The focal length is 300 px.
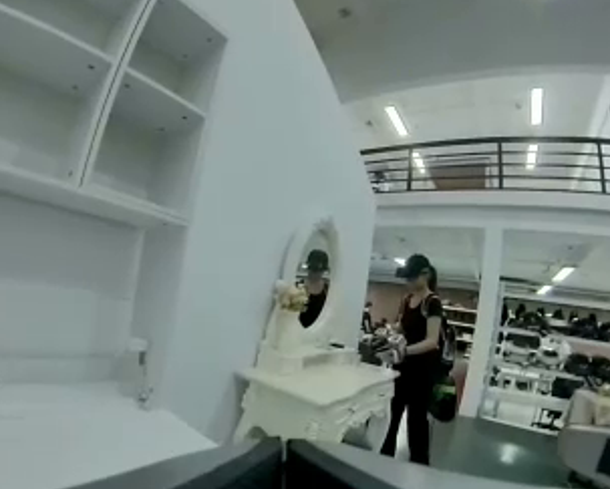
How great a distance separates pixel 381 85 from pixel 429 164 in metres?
1.652

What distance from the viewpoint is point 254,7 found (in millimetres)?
1338

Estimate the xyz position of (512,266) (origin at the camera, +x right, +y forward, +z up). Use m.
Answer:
(3.484, 4.615, -0.286)

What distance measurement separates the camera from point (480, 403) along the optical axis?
314.4 centimetres

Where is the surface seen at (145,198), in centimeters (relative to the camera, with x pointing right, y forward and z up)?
(-52.3, 93.6, 16.5)

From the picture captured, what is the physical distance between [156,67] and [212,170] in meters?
0.434

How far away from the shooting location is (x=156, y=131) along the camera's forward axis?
0.940 metres

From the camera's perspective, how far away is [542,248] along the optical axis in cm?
392.6

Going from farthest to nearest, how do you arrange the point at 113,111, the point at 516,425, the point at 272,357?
the point at 516,425, the point at 272,357, the point at 113,111

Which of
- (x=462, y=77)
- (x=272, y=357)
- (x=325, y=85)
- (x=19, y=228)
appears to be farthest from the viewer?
(x=462, y=77)

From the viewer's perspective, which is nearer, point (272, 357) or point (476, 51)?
point (272, 357)

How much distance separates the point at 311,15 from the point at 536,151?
13.553 feet

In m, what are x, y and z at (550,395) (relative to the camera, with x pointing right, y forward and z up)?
(3.295, 3.122, -1.863)

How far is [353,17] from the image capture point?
4657 millimetres

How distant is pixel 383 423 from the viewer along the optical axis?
170.0 centimetres

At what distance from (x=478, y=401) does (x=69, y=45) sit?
4.388m

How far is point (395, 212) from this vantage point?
4.571 metres

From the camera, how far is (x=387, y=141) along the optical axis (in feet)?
20.017

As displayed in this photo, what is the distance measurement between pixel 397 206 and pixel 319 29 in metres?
3.484

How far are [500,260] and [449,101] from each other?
331.4 centimetres

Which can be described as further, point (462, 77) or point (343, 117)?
point (462, 77)

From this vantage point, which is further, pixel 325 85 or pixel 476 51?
pixel 476 51

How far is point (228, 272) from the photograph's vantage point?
1.262m
